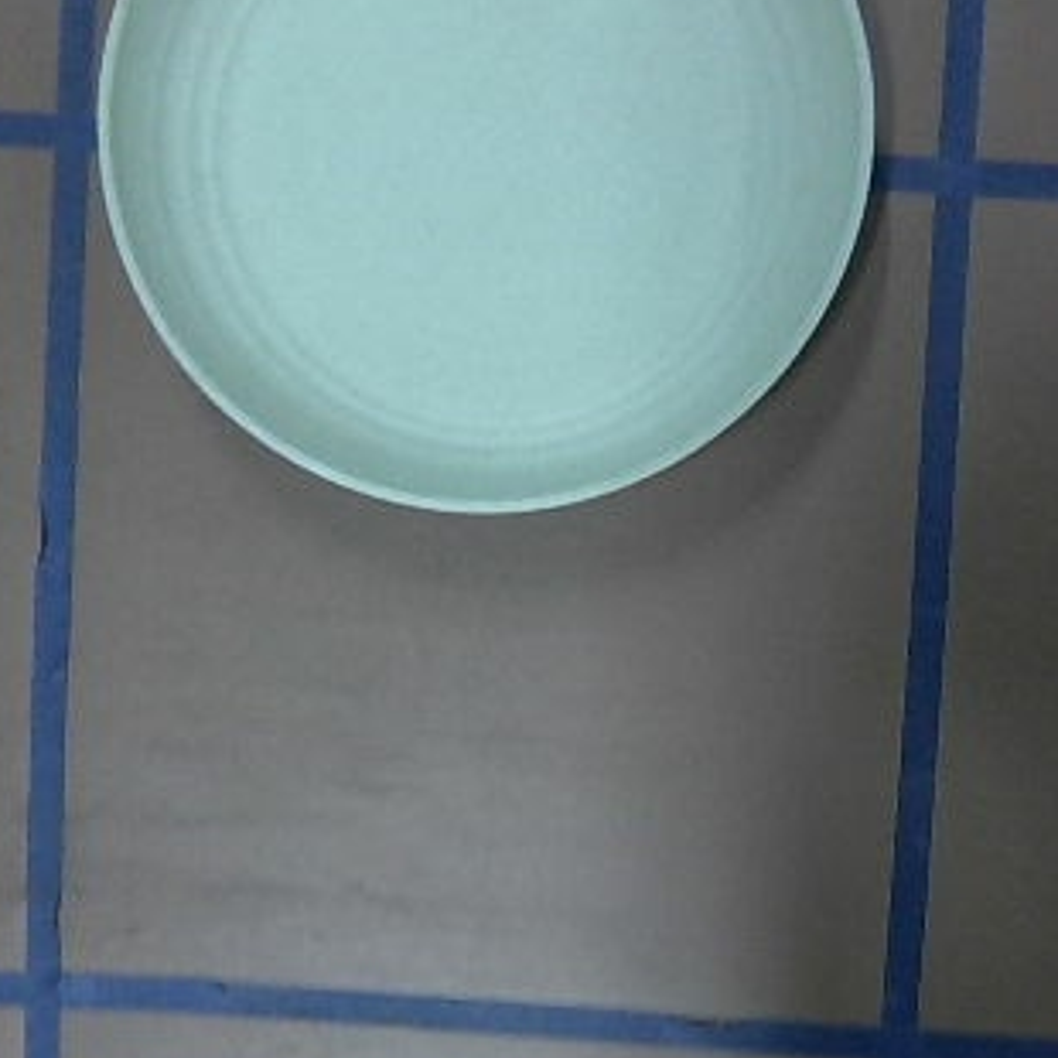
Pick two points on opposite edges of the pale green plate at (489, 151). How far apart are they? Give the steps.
True size ≈ 19.8 cm
Edges: (107, 187), (865, 187)
Apparent size = 865 - 107 = 758 px
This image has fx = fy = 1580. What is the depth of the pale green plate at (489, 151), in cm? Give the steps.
Distance from the camera = focal length · true size / apparent size = 1580 · 19.8 / 758 = 41.3 cm
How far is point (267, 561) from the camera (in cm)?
44.0
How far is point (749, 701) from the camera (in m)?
0.437
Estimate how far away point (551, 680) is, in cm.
43.9
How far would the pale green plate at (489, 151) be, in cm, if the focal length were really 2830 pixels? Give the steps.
Distance from the camera = focal length · true size / apparent size = 2830 · 19.8 / 758 = 73.9 cm
